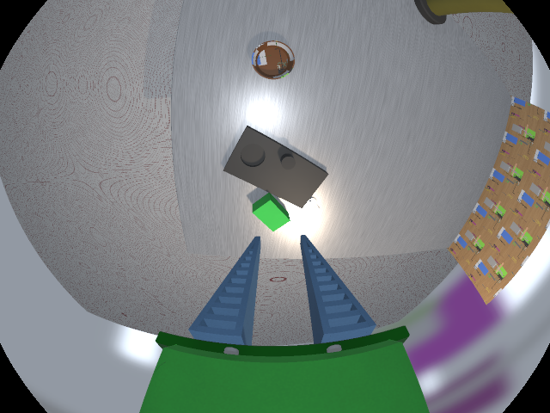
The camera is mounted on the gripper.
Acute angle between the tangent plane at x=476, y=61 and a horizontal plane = 0 degrees
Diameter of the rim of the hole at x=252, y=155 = 4.2 centimetres
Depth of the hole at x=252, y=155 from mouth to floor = 0.7 centimetres
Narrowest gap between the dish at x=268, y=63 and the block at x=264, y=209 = 20.4 centimetres
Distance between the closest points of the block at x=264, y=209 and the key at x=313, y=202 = 4.2 centimetres
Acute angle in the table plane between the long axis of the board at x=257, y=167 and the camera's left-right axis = 32 degrees
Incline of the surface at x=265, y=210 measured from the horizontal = 1 degree
